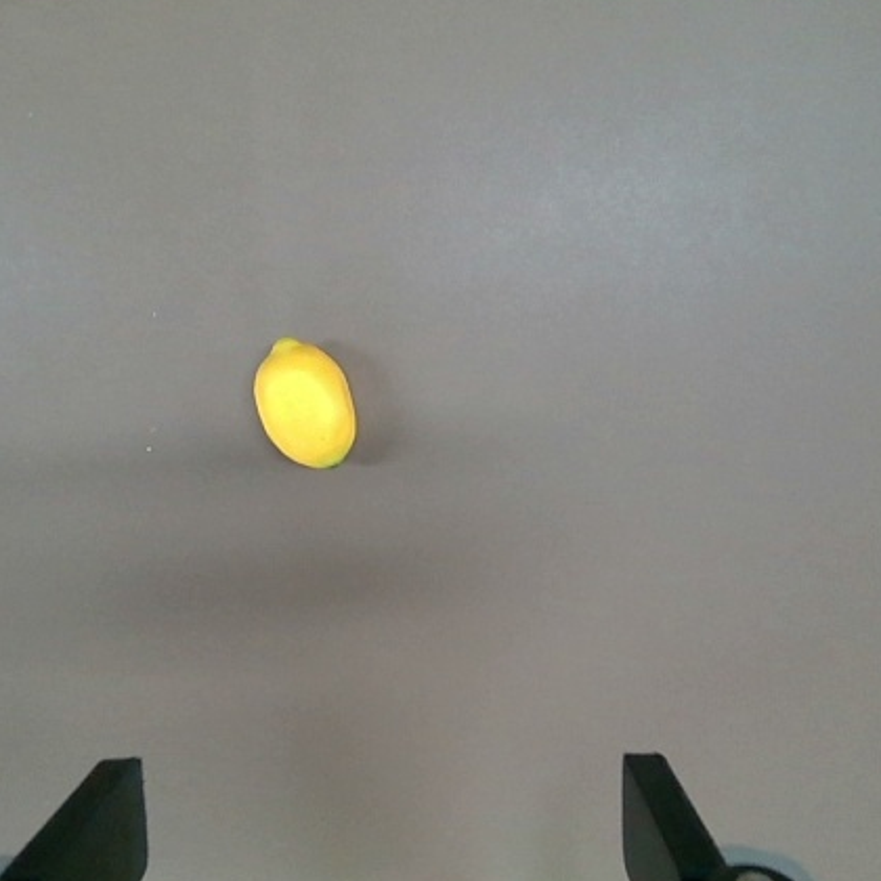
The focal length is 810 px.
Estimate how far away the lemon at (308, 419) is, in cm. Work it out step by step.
Physical span: about 8.8 cm
Opposite edges: (286, 339), (322, 466)
Apparent span = sqrt((322 - 286)^2 + (466 - 339)^2) = 132 px
Depth = focal length * physical span / apparent span = 810 * 8.8 / 132 = 54.0 cm
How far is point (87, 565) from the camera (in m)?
0.619
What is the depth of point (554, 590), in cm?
60.2
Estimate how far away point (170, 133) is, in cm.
54.9
